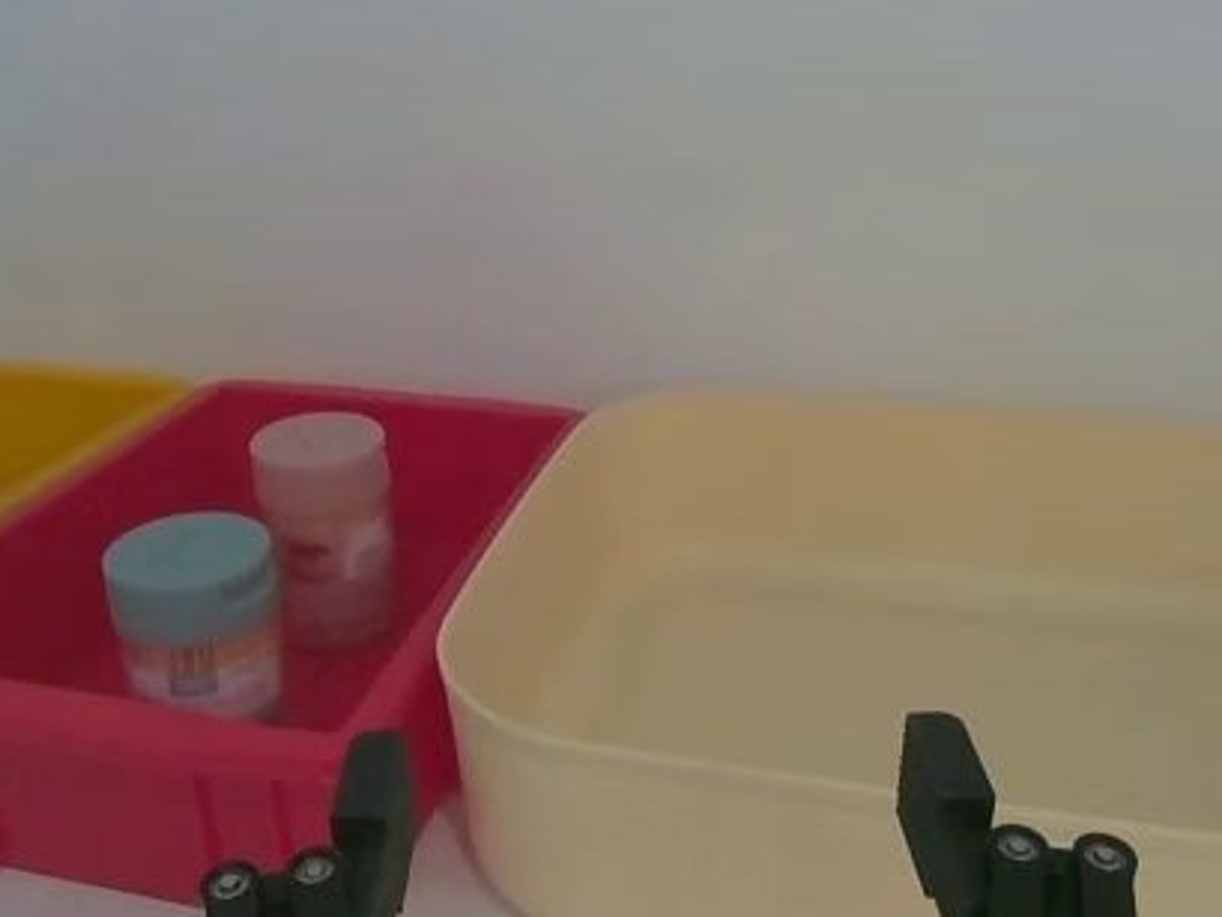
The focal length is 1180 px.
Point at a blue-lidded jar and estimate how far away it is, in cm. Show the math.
Position in the image: (192, 574)
Edge pixels: (115, 623), (276, 613)
Size in pixels = sqrt((276 - 115)**2 + (623 - 613)**2) = 161 px
Real size ~ 4.6 cm
Depth = focal length * real size / size in pixels = 1180 * 4.6 / 161 = 33.7 cm
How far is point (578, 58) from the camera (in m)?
0.49
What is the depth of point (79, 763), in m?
0.32
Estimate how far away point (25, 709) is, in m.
0.31
